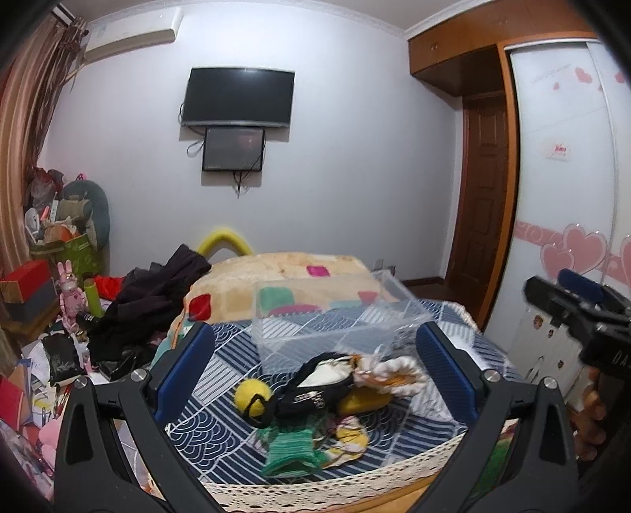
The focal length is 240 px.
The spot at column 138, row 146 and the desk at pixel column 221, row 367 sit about 5.4 ft from each other.
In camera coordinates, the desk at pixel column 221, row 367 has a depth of 1.0 ft.
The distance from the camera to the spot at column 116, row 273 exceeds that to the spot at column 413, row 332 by 3.5 ft.
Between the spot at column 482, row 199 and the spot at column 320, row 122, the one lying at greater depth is the spot at column 482, row 199.
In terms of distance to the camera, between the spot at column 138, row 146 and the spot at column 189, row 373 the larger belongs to the spot at column 138, row 146.
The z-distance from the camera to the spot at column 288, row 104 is 4.6 ft.
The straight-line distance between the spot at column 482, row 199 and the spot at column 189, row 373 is 7.9 ft.
